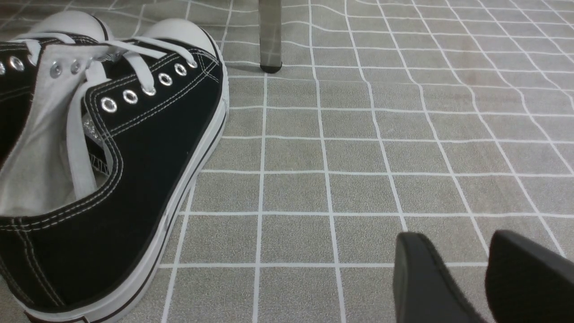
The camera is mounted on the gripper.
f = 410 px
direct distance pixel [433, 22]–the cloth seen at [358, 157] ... 29 cm
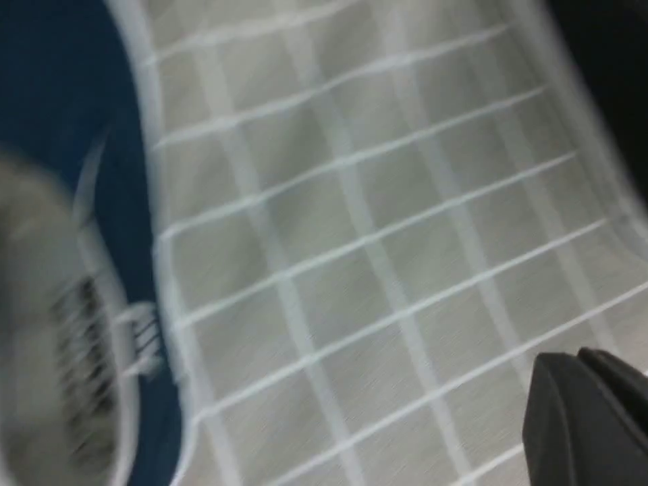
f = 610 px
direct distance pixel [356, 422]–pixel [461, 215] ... 11 cm
